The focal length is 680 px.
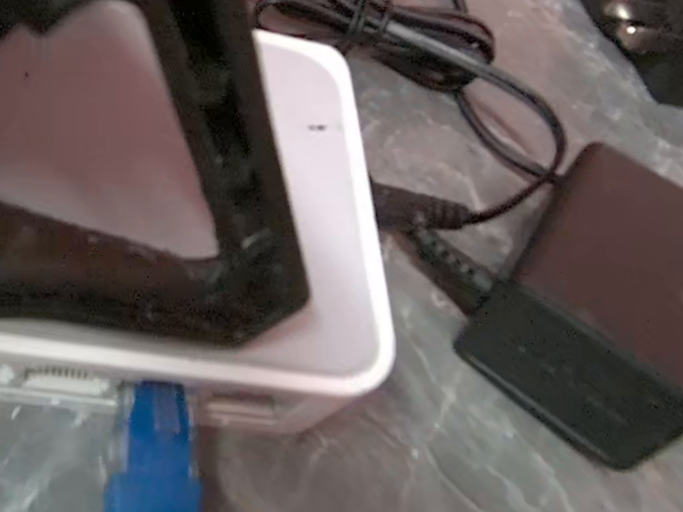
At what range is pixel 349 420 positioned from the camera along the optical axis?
0.441 feet

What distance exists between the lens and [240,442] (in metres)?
0.121

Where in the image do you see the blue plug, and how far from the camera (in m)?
[156,459], 0.096 m

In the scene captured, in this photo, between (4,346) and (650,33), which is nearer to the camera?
(4,346)

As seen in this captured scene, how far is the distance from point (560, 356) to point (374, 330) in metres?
0.042

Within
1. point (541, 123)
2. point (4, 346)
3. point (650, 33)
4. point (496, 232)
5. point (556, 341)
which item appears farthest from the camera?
point (650, 33)

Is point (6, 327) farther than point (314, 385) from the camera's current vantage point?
No

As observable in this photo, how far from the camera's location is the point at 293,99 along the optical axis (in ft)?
0.432

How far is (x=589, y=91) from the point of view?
225mm

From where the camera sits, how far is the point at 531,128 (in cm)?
20.4

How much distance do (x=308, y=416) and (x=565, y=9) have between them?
0.177 m

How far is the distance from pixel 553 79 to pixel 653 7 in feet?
0.133

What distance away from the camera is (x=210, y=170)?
0.234 ft

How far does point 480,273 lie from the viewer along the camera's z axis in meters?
0.156

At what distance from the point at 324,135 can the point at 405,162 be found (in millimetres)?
48

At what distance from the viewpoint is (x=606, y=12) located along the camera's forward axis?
9.51 inches

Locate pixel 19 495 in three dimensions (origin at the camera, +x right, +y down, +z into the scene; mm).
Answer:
(-49, 35, 99)

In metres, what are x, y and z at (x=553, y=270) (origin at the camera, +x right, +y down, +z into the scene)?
(0.035, 0.002, 0.138)
